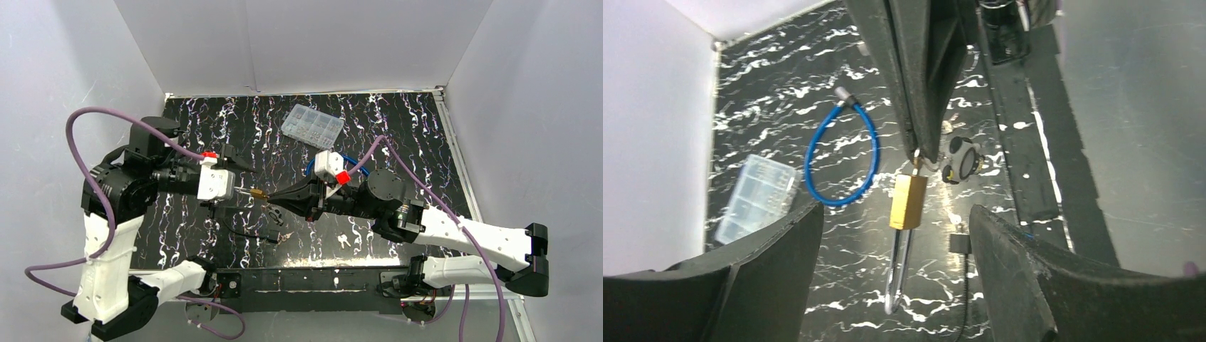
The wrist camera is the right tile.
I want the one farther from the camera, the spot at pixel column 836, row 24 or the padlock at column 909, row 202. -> The spot at pixel column 836, row 24
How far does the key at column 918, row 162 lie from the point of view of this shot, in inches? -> 6.2 in
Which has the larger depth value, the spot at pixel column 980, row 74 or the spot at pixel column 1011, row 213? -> The spot at pixel column 980, row 74
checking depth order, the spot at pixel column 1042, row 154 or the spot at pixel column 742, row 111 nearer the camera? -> The spot at pixel column 1042, row 154
